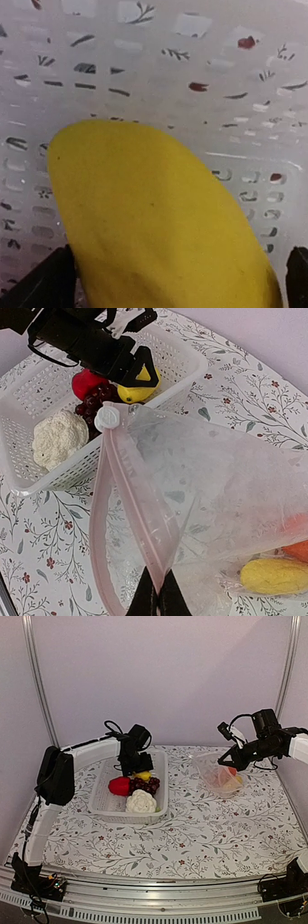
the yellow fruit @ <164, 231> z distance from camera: 3.5 in
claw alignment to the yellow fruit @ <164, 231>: 0.2 in left, 0.6 in up
